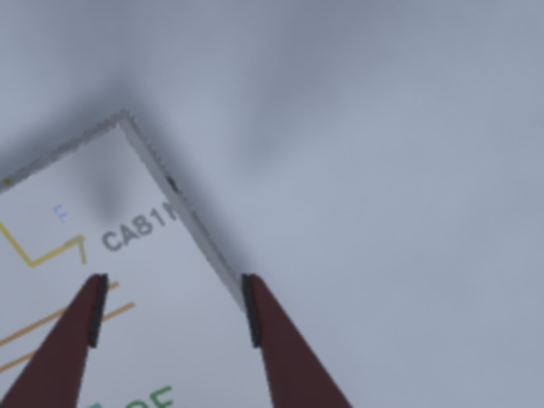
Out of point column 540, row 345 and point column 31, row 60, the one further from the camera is point column 540, row 345.
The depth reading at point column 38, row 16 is 107 mm.
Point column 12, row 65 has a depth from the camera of 111 mm.
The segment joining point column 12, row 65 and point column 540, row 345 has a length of 184 mm.
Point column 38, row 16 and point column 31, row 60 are 12 mm apart.
